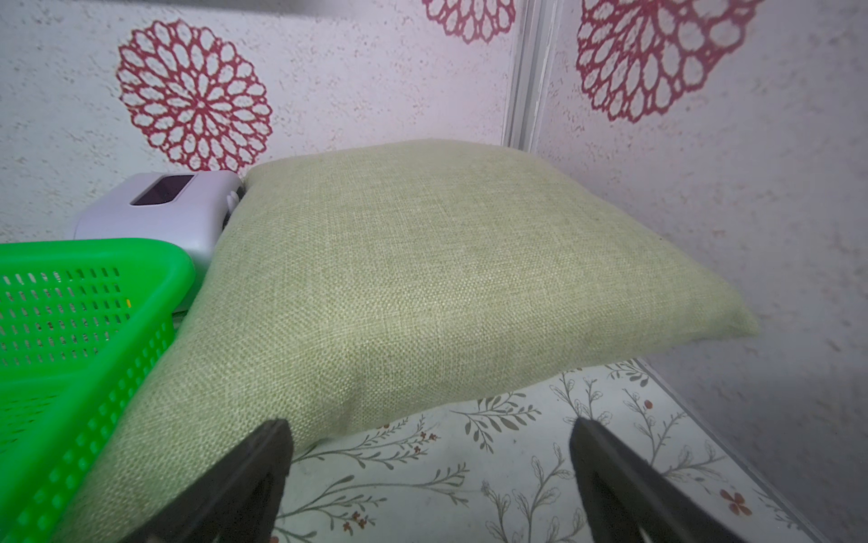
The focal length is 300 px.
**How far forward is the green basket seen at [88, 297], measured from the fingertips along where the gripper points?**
~13.1 centimeters.

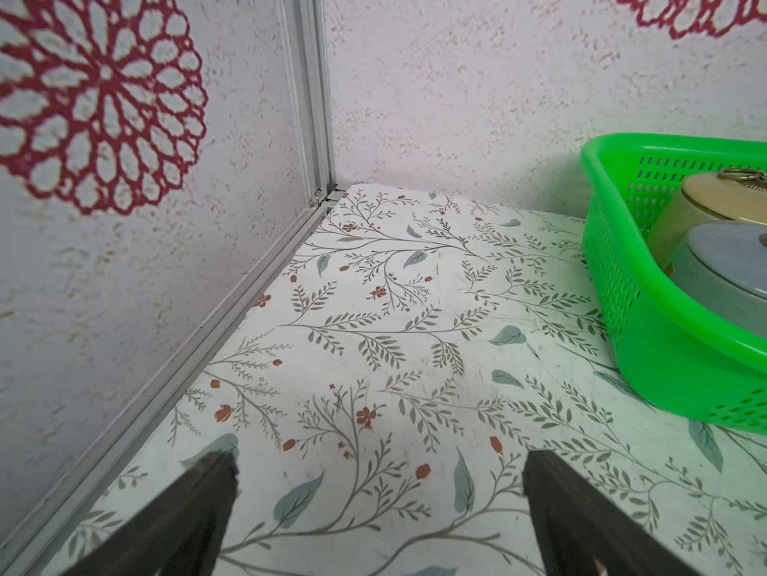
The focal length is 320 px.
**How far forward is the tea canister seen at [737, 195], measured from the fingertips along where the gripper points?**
~16.5 centimeters.

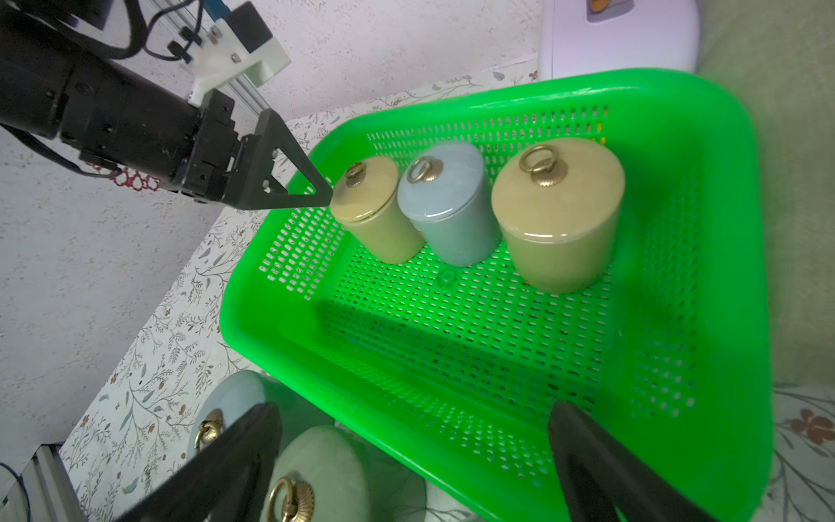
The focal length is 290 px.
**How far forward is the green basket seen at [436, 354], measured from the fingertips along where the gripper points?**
~14.2 centimeters.

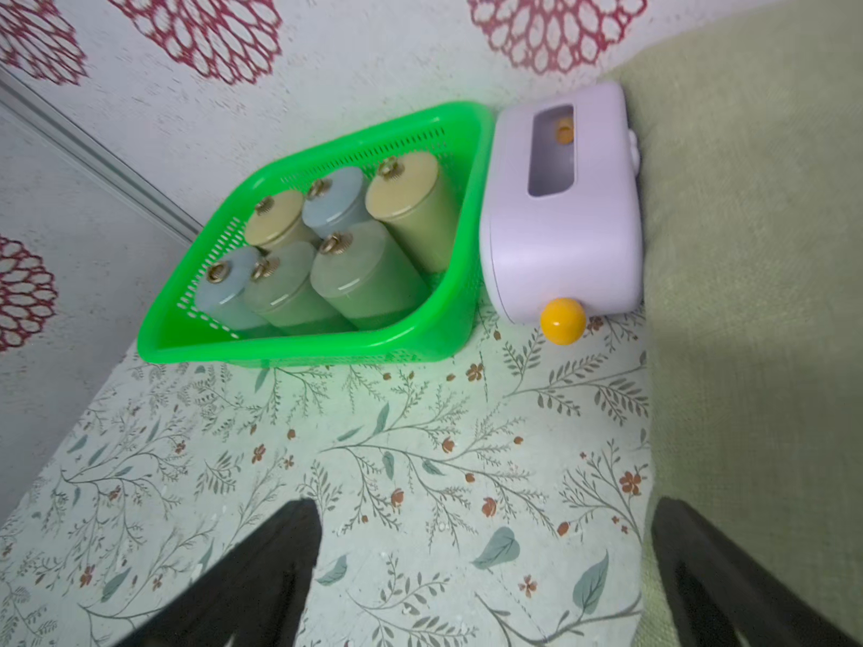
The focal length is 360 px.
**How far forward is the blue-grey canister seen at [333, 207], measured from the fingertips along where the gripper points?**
~31.9 centimeters.

